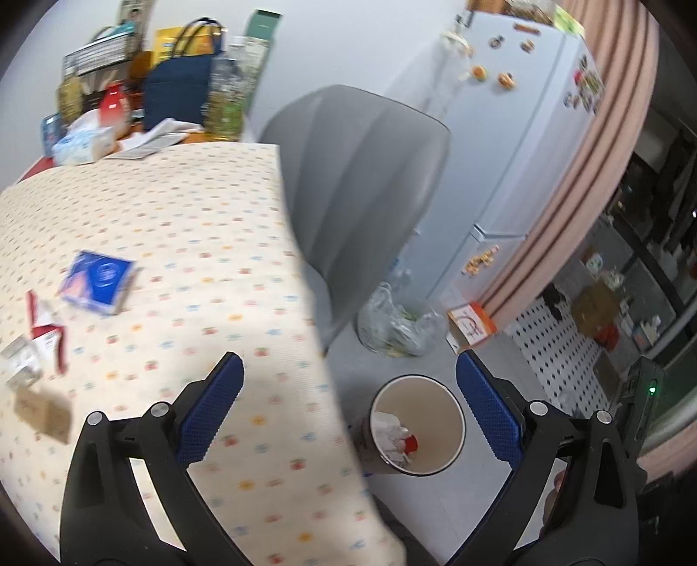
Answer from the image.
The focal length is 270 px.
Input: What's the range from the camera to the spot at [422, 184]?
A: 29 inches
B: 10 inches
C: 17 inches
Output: C
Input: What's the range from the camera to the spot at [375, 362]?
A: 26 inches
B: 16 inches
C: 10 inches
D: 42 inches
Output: D
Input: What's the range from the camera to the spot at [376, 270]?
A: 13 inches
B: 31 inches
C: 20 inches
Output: C
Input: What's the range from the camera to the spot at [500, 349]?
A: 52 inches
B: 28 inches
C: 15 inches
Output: A
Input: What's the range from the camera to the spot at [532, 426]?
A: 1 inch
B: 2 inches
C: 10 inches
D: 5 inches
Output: B
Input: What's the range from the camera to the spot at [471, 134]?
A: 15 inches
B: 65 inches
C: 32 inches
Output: C
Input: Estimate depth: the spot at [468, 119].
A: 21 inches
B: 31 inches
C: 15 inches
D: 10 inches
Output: B
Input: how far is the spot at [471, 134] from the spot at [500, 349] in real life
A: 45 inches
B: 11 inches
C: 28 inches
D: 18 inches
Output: A
